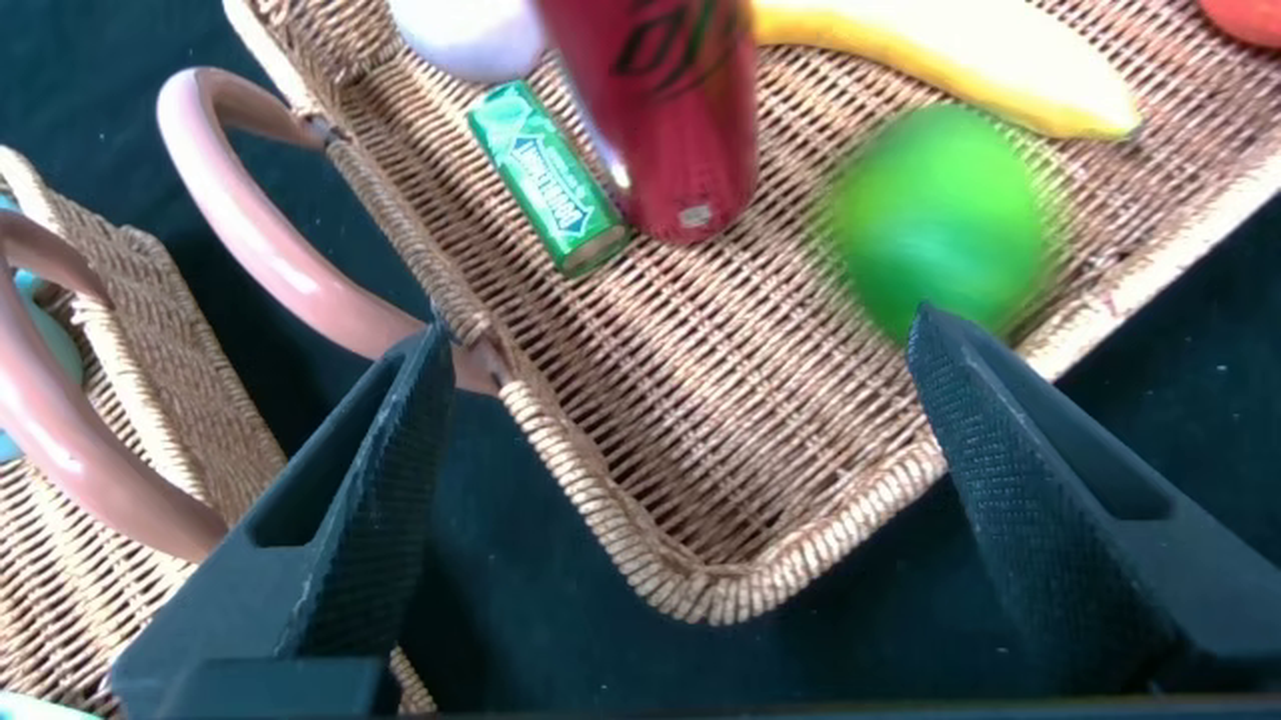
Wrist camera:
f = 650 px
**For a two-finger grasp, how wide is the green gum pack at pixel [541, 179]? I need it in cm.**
Around 2.6 cm across.

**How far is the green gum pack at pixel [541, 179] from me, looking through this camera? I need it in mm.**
I'd say 229 mm.

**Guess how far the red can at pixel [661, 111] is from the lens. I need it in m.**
The red can at pixel [661, 111] sits about 0.166 m away.

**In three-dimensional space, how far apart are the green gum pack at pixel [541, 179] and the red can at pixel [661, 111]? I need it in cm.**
Around 7.4 cm.

